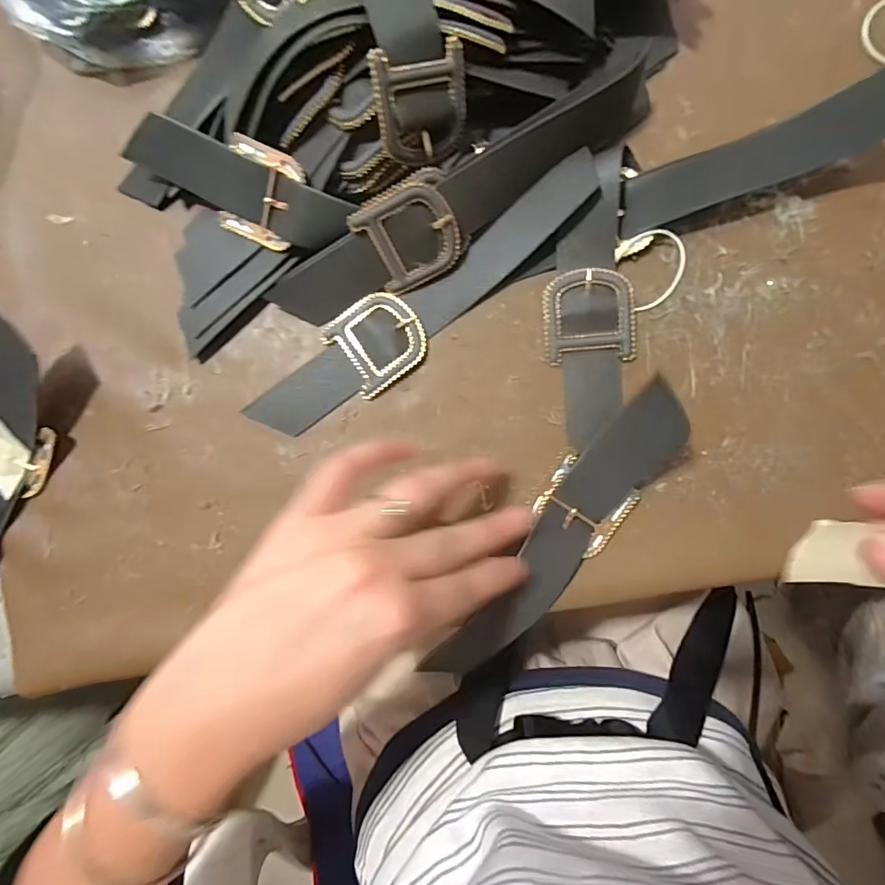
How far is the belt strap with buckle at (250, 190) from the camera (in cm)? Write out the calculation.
Endpoints: (132, 134), (345, 234)
Physical span ≈ 12.8 cm
Span in pixels = √((345 − 132)² + (234 − 134)²) = 235 px
Focal length ≈ 480 px
Distance from the camera = focal length × physical span / span in pixels = 480 × 12.8 / 235 = 26.1 cm
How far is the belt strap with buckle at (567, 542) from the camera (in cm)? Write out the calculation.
Endpoints: (676, 394), (437, 672)
Physical span ≈ 20.1 cm
Span in pixels = √((676 − 437)² + (672 − 394)²) = 367 px
Distance from the camera = focal length × physical span / span in pixels = 480 × 20.1 / 367 = 26.3 cm
